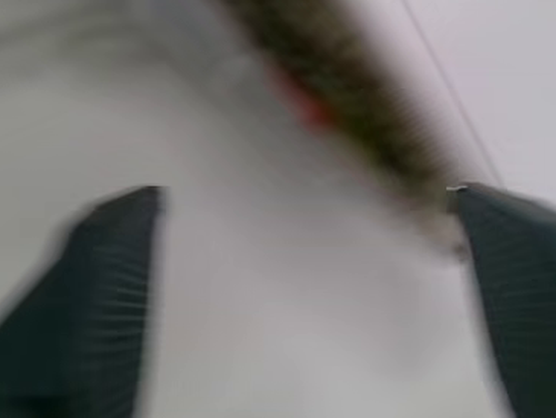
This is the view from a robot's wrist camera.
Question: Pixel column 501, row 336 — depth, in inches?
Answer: Roughly 3.4 inches.

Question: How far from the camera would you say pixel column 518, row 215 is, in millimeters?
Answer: Close to 84 millimeters.

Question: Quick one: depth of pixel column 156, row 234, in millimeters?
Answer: Roughly 101 millimeters.

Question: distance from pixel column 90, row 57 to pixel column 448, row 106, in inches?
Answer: It comes to 7.3 inches.

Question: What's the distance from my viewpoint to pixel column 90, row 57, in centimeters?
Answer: About 22.2 centimeters.

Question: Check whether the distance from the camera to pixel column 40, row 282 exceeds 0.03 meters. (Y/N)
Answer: Y

